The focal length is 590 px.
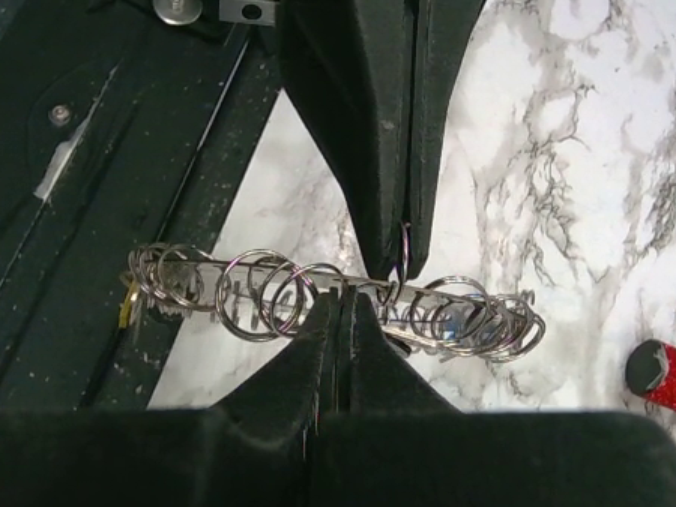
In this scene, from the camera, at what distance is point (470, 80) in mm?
421

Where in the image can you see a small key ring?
(406, 249)

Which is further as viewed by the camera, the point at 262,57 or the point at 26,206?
the point at 262,57

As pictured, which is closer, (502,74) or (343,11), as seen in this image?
(343,11)

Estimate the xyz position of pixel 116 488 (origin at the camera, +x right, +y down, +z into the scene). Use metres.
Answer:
(-0.012, 0.013, 0.033)

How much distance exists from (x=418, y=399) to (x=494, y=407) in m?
0.30

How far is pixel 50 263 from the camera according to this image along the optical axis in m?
0.32

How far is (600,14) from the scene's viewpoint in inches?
18.52

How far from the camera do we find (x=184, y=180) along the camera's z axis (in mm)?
353

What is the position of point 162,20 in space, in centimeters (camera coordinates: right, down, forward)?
(-11.0, -14.7, 36.9)

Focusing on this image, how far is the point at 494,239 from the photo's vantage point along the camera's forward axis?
0.39 metres

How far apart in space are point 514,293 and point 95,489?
37.8cm

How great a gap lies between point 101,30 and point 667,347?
40.5 centimetres

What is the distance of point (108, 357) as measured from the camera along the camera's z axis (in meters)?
0.32

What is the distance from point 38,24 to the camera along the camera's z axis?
350 mm

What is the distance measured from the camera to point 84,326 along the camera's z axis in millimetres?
321

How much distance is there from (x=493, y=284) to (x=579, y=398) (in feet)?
0.30

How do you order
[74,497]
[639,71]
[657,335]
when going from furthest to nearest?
[639,71], [657,335], [74,497]
